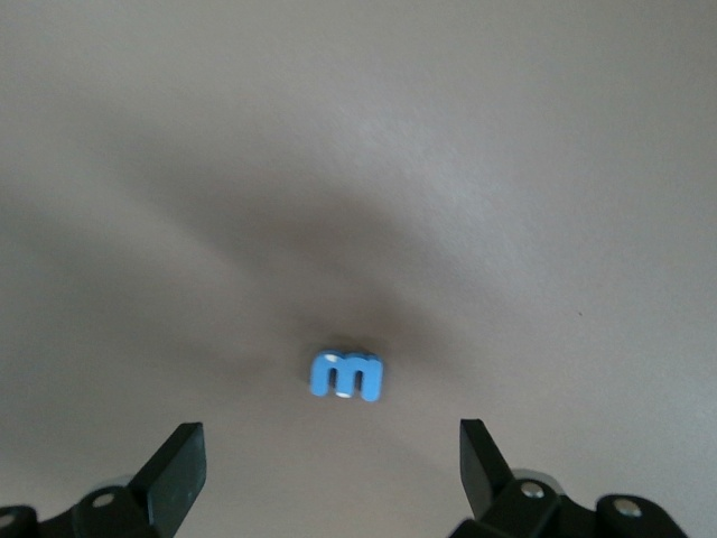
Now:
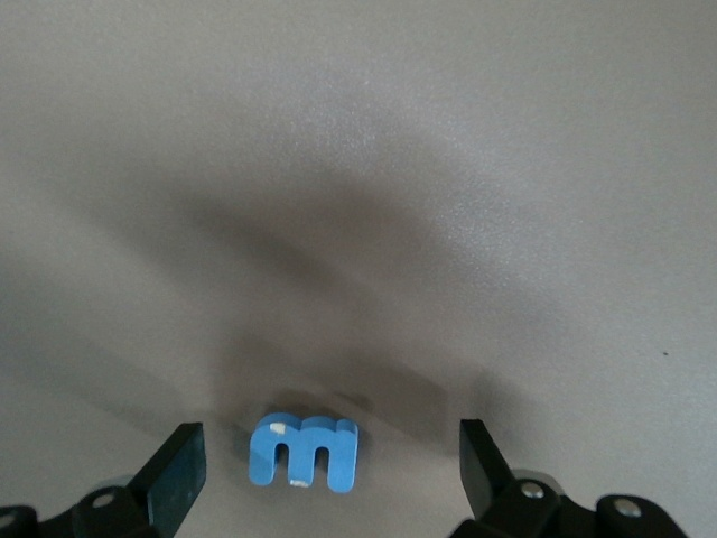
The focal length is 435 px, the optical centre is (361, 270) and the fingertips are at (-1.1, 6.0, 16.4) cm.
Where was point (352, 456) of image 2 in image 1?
[378, 377]
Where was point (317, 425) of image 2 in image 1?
[356, 356]
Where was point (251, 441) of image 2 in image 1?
[312, 366]
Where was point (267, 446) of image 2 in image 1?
[323, 370]
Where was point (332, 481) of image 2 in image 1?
[364, 393]
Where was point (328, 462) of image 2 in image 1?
[362, 381]
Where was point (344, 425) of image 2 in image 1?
[373, 357]
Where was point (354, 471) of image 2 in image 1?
[379, 387]
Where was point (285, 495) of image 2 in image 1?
[334, 403]
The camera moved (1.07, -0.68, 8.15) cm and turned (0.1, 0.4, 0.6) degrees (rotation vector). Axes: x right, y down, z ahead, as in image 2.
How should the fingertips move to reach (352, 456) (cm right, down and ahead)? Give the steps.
Same point in image 1: (378, 377)
Lens distortion: small
With the camera's turn undone = (378, 377) rotated by (-0.1, -0.4, -0.6) degrees = (376, 378)
Parallax in y = 378 - 456 = -78 px
Pixels from centre = 378 - 270 = 108 px
Depth = (focal length * move down - pixels from centre * move ahead) / parallax = (435 * (-0.68) - 108 * 8.15) / (-78) = (-295.8 - 880.2) / (-78) = -1176 / (-78) = 15.1 cm
Right of the camera = (x - centre x) * depth / focal length = (352 - 361) * 15.1 / 435 = -0.3 cm
Down from the camera = (y - centre y) * depth / focal length = (456 - 270) * 15.1 / 435 = 6.5 cm
From the fingertips = (right, down, depth) - fingertips = (-0.3, 6.5, 15.1) - (-1.1, 6.0, 16.4) = (0.8, 0.5, -1.3) cm
If I closed now, would that point be between the fingertips? yes
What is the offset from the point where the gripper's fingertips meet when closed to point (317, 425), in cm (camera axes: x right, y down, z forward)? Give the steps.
Same point in image 1: (356, 356)
Lens distortion: small
With the camera's turn undone = (356, 356) rotated by (-0.1, -0.4, -0.6) degrees = (354, 357)
Parallax in y = 357 - 425 = -68 px
Pixels from centre = 357 - 270 = 87 px
Depth = (focal length * move down - pixels from centre * move ahead) / parallax = (435 * (-0.68) - 87 * 8.15) / (-68) = (-295.8 - 709.05) / (-68) = -1004.85 / (-68) = 14.8 cm
Right of the camera = (x - centre x) * depth / focal length = (317 - 361) * 14.8 / 435 = -1.5 cm
Down from the camera = (y - centre y) * depth / focal length = (425 - 270) * 14.8 / 435 = 5.3 cm
From the fingertips = (right, down, depth) - fingertips = (-1.5, 5.3, 14.8) - (-1.1, 6.0, 16.4) = (-0.4, -0.7, -1.6) cm
If I closed now, would that point be between the fingertips? yes
